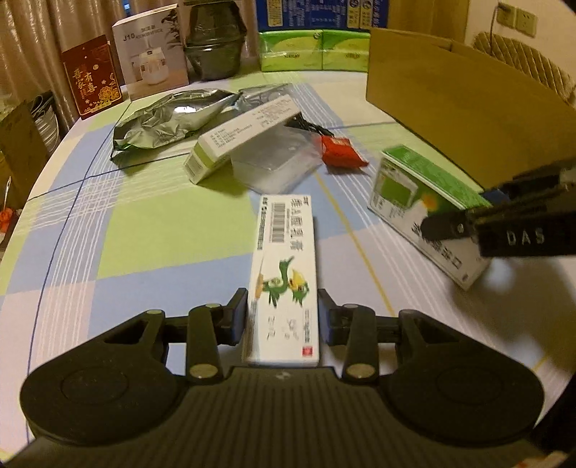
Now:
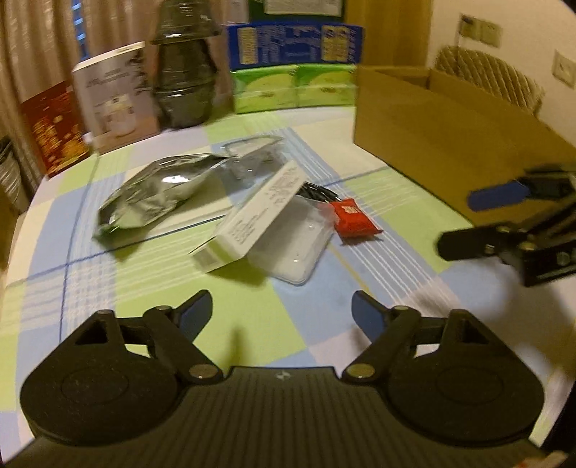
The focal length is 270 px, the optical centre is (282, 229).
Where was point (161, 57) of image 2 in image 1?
[194, 17]
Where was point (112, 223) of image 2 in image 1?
[125, 140]
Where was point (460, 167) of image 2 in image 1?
[460, 118]
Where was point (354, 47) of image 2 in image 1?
[379, 17]
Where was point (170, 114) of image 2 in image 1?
[199, 68]
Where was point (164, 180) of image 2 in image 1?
[176, 110]
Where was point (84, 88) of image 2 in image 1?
[121, 41]
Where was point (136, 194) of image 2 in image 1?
[151, 120]
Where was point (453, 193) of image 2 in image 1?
[455, 147]
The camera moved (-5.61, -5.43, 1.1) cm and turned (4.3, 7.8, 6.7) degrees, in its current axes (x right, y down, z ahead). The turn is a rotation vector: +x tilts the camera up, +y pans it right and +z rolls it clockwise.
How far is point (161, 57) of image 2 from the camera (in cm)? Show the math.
Same point in image 1: (194, 17)
Lens distortion: too large to triangulate
Depth by eye ≈ 36.6 cm
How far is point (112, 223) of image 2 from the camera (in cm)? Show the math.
Same point in image 1: (125, 140)
Lens distortion: too large to triangulate
Depth by eye ≈ 22.7 cm
